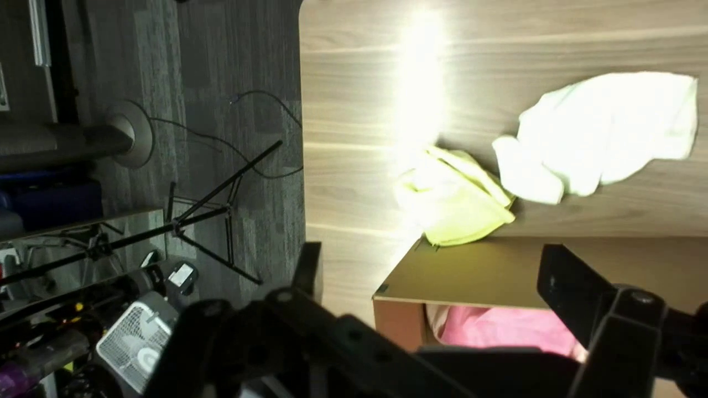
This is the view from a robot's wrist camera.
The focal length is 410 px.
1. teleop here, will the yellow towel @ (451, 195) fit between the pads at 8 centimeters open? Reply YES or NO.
NO
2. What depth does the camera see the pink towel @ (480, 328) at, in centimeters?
67.2 centimeters, roughly.
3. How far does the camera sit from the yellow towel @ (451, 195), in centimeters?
Looks like 67.3 centimeters.
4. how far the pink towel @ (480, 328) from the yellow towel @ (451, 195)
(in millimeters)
That's roughly 225 millimeters.
